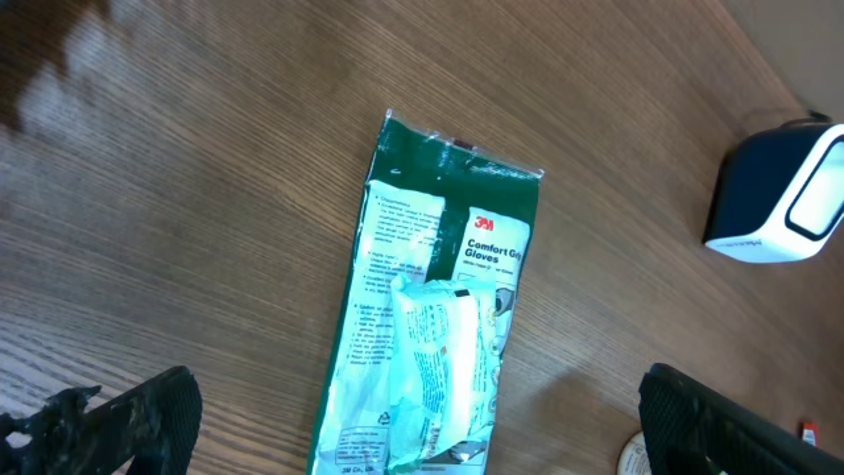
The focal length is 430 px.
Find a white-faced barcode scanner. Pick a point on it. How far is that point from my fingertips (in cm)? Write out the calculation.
Where the fingertips would meet: pixel (417, 390), depth ≈ 9.5 cm
White-faced barcode scanner: pixel (774, 213), depth ≈ 35.8 cm
Forward = object depth - fingertip depth = 35.8 - 9.5 = 26.3 cm
Right of the fingertips ≈ 29.9 cm
Down from the fingertips ≈ -5.5 cm
Straight-line distance = sqrt(forward^2 + right^2 + down^2) = sqrt(26.3^2 + 29.9^2 + (-5.5)^2) = 40.2 cm
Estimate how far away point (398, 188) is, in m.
0.276
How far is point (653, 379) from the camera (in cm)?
8.9
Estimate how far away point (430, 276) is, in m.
0.284
